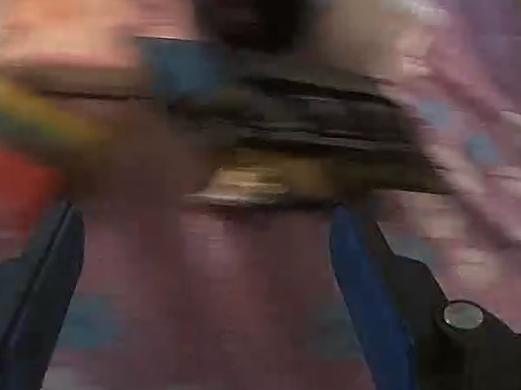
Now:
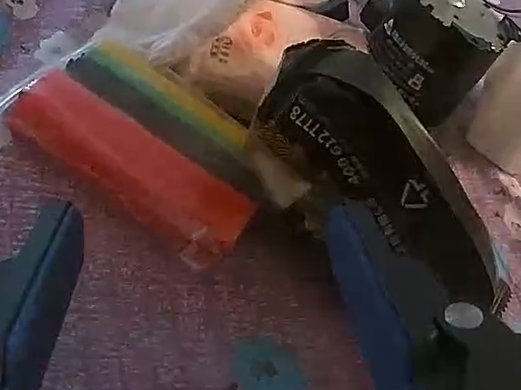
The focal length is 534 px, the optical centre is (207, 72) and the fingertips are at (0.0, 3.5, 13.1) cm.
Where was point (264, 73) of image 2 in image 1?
[53, 46]
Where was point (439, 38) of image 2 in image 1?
out of view
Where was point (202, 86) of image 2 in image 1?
[6, 72]
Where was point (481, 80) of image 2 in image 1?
out of view
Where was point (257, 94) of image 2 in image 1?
[52, 67]
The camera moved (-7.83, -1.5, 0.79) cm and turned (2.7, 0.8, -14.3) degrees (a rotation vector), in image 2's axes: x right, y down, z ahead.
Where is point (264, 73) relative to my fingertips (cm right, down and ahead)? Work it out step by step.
Match in image 1: (53, 46)
Lens distortion: small
Without the rotation = (53, 46) rotated by (-2.7, -0.8, 14.3) degrees = (54, 33)
Parallax in x = 54 - 264 = -210 px
Pixels from centre = 54 - 207 = -153 px
Depth = (focal length * move right - pixels from centre * move ahead) / parallax = (534 * (-7.83) - (-153) * 0.79) / (-210) = (-4181.22 - (-120.87)) / (-210) = -4060.35 / (-210) = 19.3 cm
Right of the camera = (x - centre x) * depth / focal length = (264 - 207) * 19.3 / 534 = 2.1 cm
Down from the camera = (y - centre y) * depth / focal length = (73 - 72) * 19.3 / 534 = 0.0 cm
Offset = (right, down, depth) - fingertips = (2.1, 0.0, 19.3) - (0.0, 3.5, 13.1) = (2.1, -3.5, 6.2) cm
Is that point where the fingertips would close? no
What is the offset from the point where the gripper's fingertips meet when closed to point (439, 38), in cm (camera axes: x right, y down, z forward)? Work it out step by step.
Match in image 1: out of view, so can't triangulate
Estimated depth ~ 21.4 cm
Right of the camera ~ 10.0 cm
Down from the camera ~ -1.4 cm
Offset = (right, down, depth) - fingertips = (10.0, -1.4, 21.4) - (0.0, 3.5, 13.1) = (10.0, -4.9, 8.3) cm
Is that point where the fingertips would close? no
